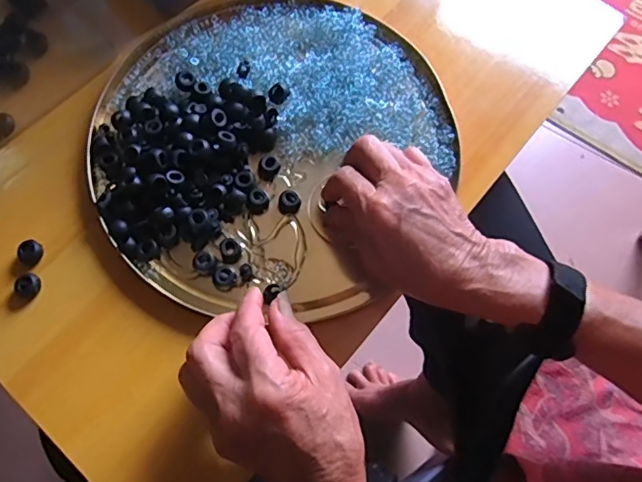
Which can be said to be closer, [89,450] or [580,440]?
[89,450]

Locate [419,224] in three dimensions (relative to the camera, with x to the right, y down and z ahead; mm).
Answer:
(62, -11, 331)

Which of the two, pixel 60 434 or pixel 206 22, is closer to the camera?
pixel 60 434

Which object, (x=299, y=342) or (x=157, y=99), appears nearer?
(x=299, y=342)

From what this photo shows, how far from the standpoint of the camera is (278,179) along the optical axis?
1.370 feet

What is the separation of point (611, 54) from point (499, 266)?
1.01m

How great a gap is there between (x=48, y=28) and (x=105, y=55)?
0.06 m

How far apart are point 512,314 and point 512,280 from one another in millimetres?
22

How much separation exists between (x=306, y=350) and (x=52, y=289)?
20.5 centimetres

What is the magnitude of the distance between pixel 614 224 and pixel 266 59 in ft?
2.76

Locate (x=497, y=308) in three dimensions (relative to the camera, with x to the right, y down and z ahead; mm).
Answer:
(110, 42, 331)

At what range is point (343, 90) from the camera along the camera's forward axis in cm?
43.1

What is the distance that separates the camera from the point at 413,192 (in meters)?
0.33

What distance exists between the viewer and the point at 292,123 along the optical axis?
1.377 ft

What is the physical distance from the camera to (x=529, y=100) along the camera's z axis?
45.8 cm

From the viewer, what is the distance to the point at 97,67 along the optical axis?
1.443 feet

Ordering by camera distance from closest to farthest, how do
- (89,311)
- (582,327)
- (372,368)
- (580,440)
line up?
1. (582,327)
2. (89,311)
3. (580,440)
4. (372,368)

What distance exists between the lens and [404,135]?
1.402 feet

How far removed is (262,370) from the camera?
287 mm

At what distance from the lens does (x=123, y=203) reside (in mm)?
384

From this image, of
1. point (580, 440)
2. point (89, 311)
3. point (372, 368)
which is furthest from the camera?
point (372, 368)

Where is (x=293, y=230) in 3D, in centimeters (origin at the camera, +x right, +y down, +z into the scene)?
(-2.2, -0.8, 40.4)

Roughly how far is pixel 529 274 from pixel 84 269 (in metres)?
0.32
